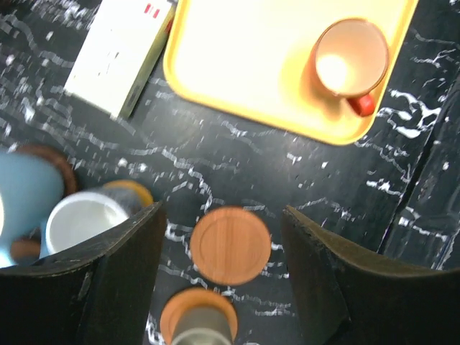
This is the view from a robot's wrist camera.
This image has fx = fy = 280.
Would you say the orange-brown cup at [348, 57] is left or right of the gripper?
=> right
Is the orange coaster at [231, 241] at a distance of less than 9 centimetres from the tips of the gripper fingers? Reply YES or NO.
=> NO
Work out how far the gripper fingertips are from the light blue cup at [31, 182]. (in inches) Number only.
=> 7.1
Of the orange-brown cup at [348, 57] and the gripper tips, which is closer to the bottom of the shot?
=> the gripper tips
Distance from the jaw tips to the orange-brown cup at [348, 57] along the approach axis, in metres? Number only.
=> 0.146
